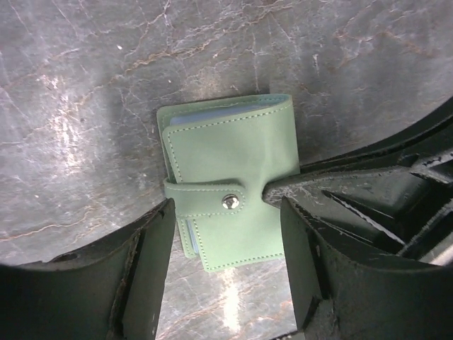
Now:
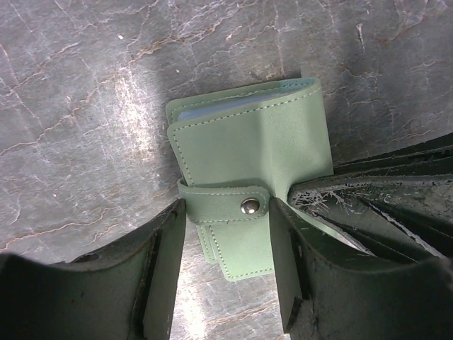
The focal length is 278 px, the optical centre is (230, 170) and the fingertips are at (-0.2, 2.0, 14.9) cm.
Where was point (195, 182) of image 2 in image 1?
[183, 179]
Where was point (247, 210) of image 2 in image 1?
[228, 205]
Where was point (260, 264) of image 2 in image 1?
[236, 256]
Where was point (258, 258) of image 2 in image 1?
[235, 250]
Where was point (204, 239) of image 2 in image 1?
[184, 234]
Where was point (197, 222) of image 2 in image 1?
[183, 217]
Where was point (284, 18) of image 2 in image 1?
[259, 44]
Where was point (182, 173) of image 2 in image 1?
[172, 172]
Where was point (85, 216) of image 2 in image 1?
[67, 217]
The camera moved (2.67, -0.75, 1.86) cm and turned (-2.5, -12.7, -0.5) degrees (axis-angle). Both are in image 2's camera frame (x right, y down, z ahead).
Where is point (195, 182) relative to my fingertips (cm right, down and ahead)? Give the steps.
Match in image 1: (183, 179)
Lens distortion: small
With the camera's turn undone = (183, 179) rotated by (2.5, 12.7, 0.5) degrees = (245, 167)
Disparity in x = 245 - 195 = 50 px
Pixels from centre = 245 - 230 = 15 px
Depth = (focal length * move right - pixels from centre * move ahead) / disparity = (278 * 2.67 - 15 * 1.86) / 50 = (742.26 - 27.9) / 50 = 714.36 / 50 = 14.3 cm
Right of the camera = (x - centre x) * depth / focal length = (195 - 230) * 14.3 / 278 = -1.8 cm
Down from the camera = (y - centre y) * depth / focal length = (182 - 170) * 14.3 / 278 = 0.6 cm
Offset = (right, down, depth) - fingertips = (-1.8, 0.6, 14.3) - (-0.2, 2.0, 14.9) = (-1.6, -1.4, -0.6) cm
Between the fingers? maybe
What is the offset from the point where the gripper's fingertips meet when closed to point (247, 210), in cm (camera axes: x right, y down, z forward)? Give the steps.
Match in image 1: (228, 205)
Lens distortion: small
With the camera's turn undone = (228, 205) rotated by (2.5, 12.7, 0.5) degrees = (290, 194)
Disparity in x = 290 - 247 = 43 px
Pixels from centre = 290 - 230 = 60 px
Depth = (focal length * move right - pixels from centre * move ahead) / disparity = (278 * 2.67 - 60 * 1.86) / 43 = (742.26 - 111.6) / 43 = 630.66 / 43 = 14.7 cm
Right of the camera = (x - centre x) * depth / focal length = (247 - 230) * 14.7 / 278 = 0.9 cm
Down from the camera = (y - centre y) * depth / focal length = (210 - 170) * 14.7 / 278 = 2.1 cm
Offset = (right, down, depth) - fingertips = (0.9, 2.1, 14.7) - (-0.2, 2.0, 14.9) = (1.1, 0.1, -0.2) cm
Between the fingers? yes
